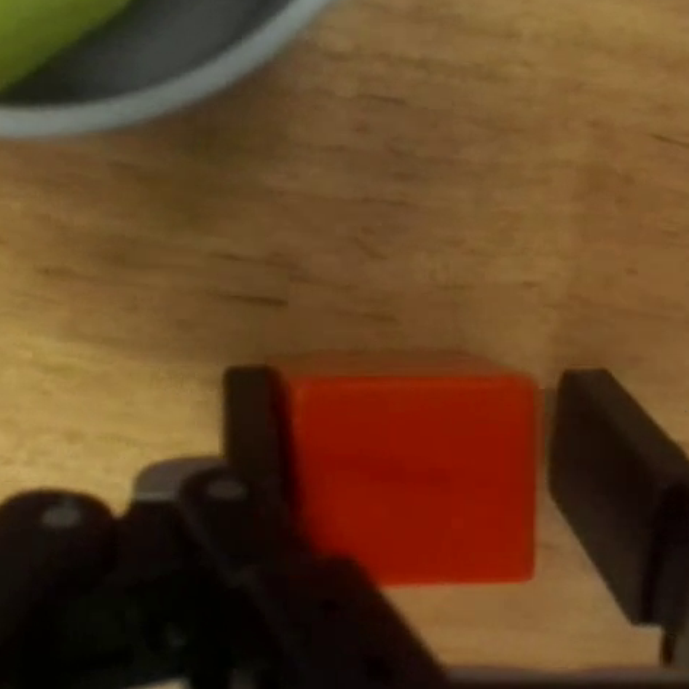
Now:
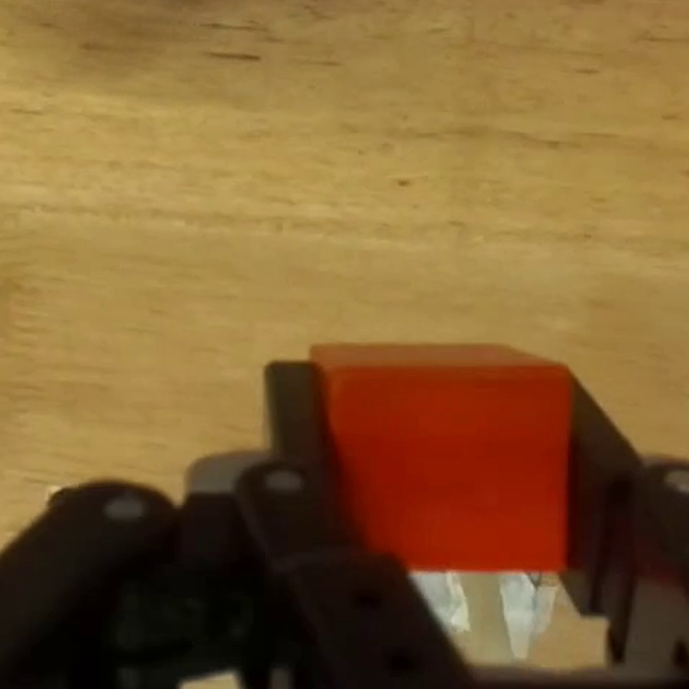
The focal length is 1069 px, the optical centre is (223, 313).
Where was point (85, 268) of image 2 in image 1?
hidden
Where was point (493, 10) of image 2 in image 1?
[607, 262]
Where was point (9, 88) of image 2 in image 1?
out of view
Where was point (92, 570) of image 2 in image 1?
on the gripper
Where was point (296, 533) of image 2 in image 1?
on the gripper
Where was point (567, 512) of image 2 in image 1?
on the gripper
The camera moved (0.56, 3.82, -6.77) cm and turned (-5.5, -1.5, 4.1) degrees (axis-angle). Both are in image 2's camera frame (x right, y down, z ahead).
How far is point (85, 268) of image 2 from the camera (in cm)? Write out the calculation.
Match in image 1: hidden, so can't triangulate
Depth by eye ≈ 24.4 cm
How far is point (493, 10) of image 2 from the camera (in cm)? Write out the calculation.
Match in image 1: (607, 262)
Lens distortion: small
With the camera's turn undone = (607, 262) rotated by (5.5, 1.5, -4.1) degrees = (635, 128)
Shift in x = 635 − 493 = 142 px
Pixels from centre = 635 − 223 = 412 px
Depth = (focal length × move right − pixels from centre × move ahead) ÷ shift = (1069 × 0.56 − 412 × (-6.77)) ÷ 142 = (598.64 − (-2789.24)) ÷ 142 = 3387.88 ÷ 142 = 23.9 cm
